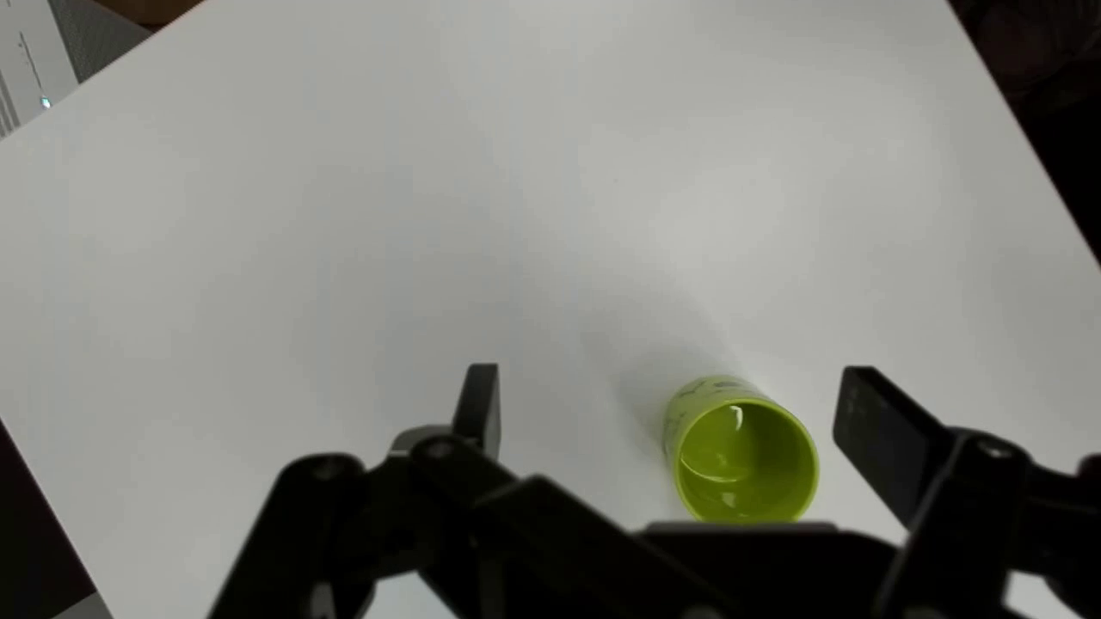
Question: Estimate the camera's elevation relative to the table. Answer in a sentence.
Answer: The camera is 0.473 meters above the table.

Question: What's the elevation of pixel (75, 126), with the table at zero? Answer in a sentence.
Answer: Measured up from the table, pixel (75, 126) is at 0.000 meters.

